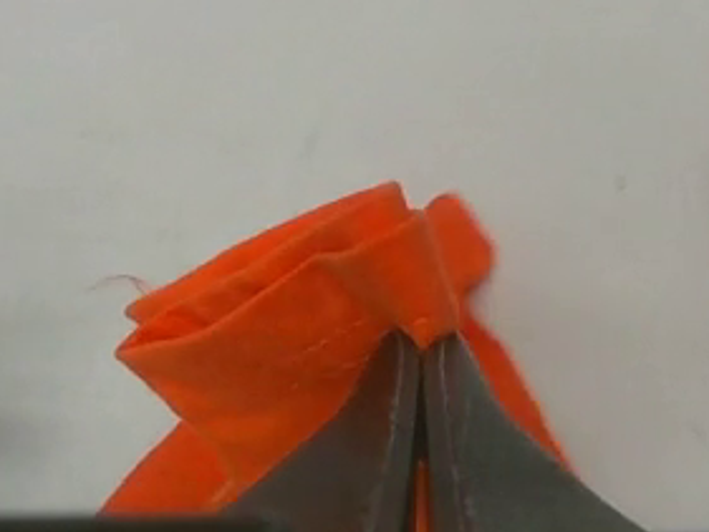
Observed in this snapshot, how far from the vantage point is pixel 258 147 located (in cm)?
70.6

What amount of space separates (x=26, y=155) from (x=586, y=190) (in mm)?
426

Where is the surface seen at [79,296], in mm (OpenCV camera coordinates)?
(-185, 20, 681)

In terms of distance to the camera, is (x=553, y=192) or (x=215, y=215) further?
(x=215, y=215)

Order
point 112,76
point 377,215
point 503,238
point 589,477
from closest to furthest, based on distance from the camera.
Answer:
point 377,215 → point 589,477 → point 503,238 → point 112,76

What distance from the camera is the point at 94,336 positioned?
660mm

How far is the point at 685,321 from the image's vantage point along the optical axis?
21.63 inches

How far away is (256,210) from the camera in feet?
2.219

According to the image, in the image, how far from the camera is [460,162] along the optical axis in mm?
649

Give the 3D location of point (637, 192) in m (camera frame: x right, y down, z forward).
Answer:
(0.176, -0.045, 0.600)

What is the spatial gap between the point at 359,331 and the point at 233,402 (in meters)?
0.028

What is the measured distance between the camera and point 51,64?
0.813 m

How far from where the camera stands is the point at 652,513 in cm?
50.2

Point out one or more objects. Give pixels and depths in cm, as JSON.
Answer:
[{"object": "orange cloth", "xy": [306, 313], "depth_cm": 14.9}]

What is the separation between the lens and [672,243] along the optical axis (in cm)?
57.6

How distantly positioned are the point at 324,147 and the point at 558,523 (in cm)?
61.8

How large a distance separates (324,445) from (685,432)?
459 millimetres

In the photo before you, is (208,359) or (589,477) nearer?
(208,359)
